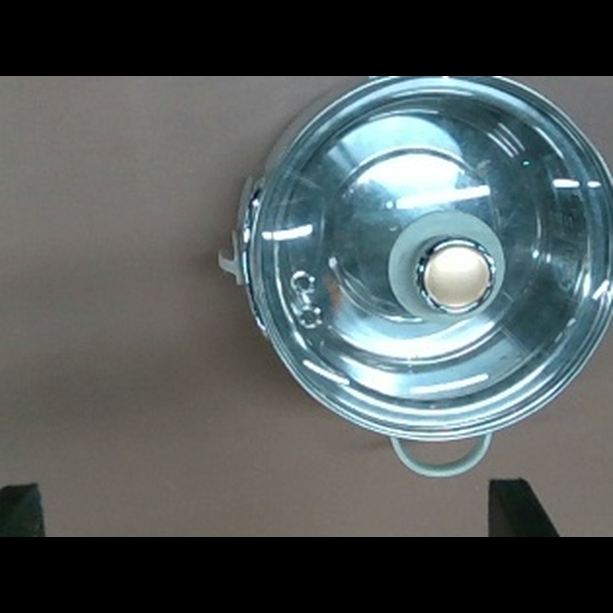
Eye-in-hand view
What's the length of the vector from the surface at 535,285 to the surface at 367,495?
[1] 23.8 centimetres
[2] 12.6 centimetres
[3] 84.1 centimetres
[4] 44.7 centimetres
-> 1
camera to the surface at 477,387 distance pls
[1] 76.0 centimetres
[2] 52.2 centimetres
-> 2
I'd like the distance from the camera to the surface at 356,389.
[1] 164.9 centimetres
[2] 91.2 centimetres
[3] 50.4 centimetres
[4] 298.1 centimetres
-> 3
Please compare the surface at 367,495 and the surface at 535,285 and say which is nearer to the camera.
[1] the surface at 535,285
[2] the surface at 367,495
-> 1
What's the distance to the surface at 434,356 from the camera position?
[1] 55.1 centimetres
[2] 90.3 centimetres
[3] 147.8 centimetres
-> 1
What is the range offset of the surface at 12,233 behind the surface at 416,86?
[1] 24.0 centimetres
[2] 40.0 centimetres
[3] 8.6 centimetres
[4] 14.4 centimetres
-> 4
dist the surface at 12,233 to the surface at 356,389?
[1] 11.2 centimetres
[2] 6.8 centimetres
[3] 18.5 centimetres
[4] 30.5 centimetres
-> 4
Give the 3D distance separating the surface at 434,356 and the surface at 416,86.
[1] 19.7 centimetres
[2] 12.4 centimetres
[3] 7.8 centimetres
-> 1
